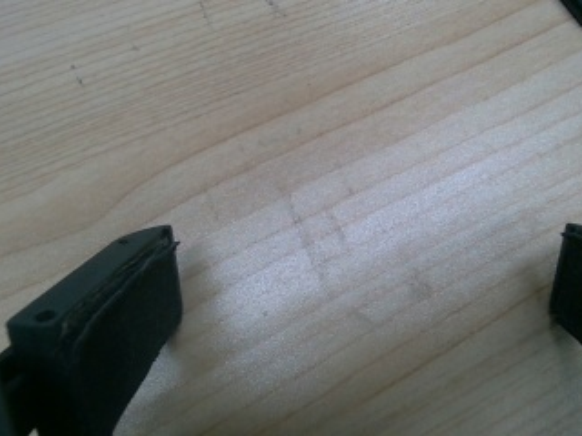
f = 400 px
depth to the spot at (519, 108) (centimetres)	11.0
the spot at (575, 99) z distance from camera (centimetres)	11.0
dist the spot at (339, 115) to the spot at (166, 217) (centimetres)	5.7
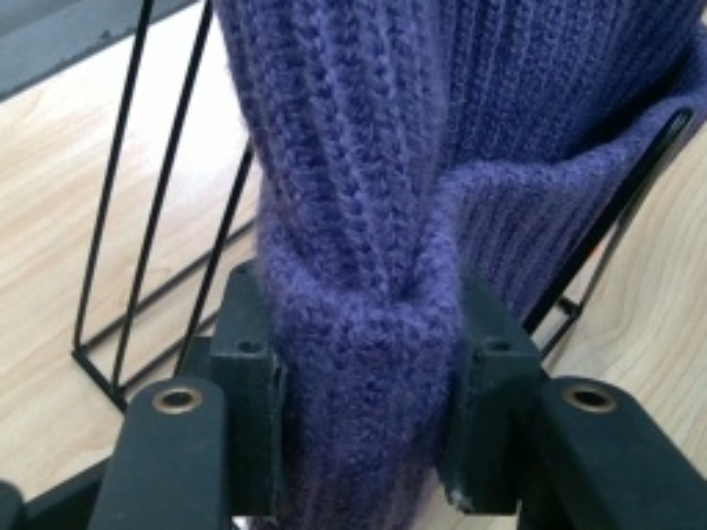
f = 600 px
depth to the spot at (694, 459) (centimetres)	27.0
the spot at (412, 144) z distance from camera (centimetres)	7.3
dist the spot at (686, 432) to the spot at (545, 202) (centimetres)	22.6
